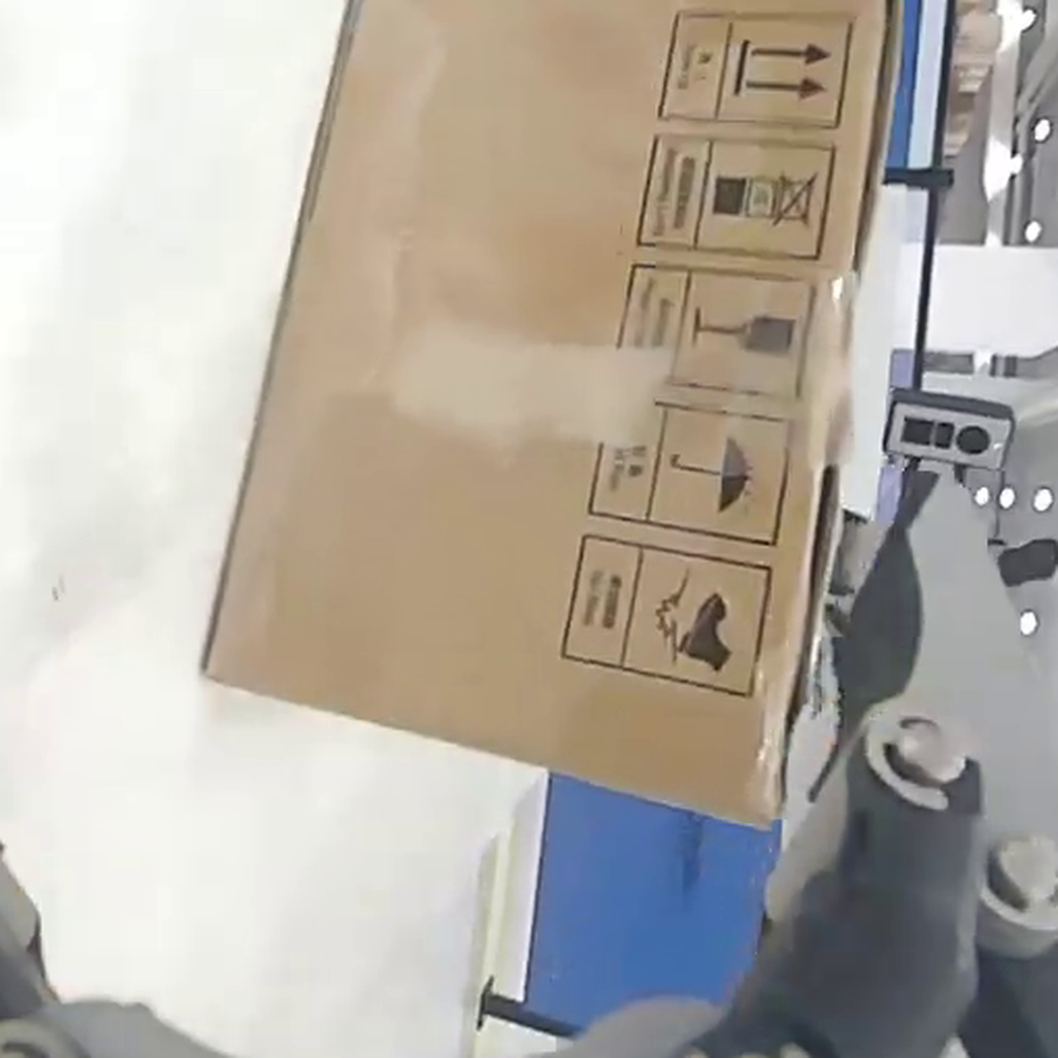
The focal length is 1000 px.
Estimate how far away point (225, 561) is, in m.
0.29
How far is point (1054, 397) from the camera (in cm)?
539.3
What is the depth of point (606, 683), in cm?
25.3
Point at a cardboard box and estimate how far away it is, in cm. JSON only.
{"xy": [552, 395], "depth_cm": 27.1}
